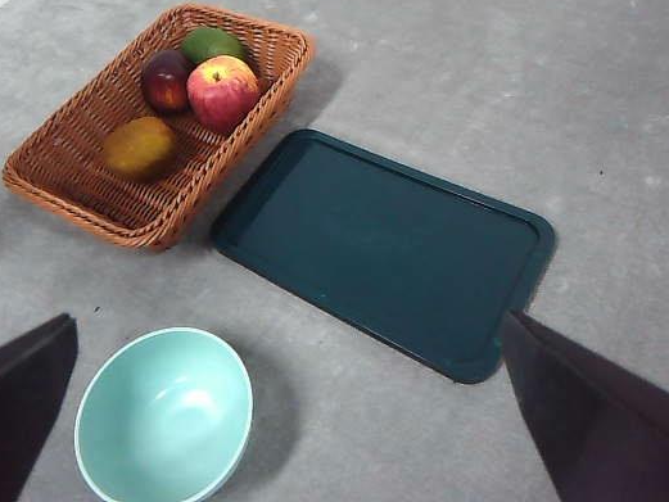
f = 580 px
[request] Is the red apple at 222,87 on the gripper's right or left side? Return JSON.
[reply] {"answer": "left"}
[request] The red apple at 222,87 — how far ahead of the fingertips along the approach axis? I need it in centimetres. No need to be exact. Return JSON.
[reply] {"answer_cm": 44}
